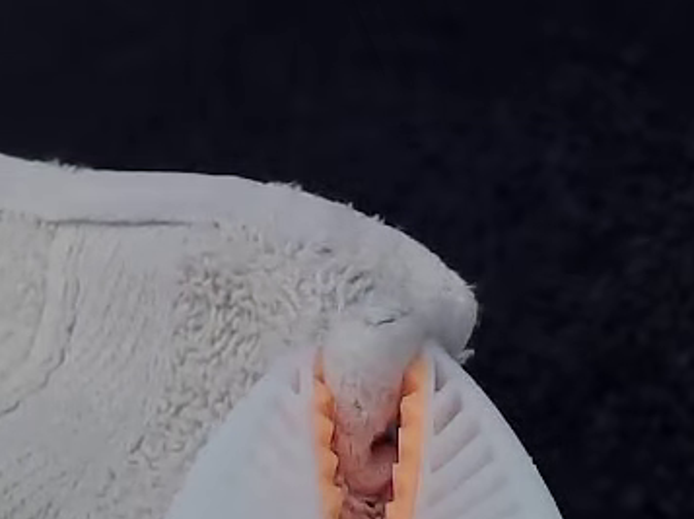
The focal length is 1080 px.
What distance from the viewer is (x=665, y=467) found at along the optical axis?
184 mm

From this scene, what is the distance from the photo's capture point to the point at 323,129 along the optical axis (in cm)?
24.7

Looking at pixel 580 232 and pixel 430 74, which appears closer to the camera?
pixel 580 232

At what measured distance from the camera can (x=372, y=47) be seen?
0.254 m

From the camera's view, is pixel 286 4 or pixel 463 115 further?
pixel 286 4

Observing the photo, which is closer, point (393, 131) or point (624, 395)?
point (624, 395)

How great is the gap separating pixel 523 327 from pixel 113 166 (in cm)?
11.3

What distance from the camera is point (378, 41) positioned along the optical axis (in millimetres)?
255

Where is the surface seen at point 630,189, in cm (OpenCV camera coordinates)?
(5.8, -1.4, 21.4)

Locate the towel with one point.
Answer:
(164, 313)

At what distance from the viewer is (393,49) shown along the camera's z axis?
25.2cm

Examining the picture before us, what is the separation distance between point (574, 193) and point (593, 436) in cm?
5.3

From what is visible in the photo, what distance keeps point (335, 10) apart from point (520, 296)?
95mm

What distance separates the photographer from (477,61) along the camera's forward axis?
24.2 centimetres

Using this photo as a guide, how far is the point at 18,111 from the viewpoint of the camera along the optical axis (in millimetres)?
284

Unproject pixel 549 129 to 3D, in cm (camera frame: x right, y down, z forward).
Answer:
(4.3, -2.8, 22.7)

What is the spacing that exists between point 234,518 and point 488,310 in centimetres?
12.8

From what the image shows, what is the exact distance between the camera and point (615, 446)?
190 millimetres
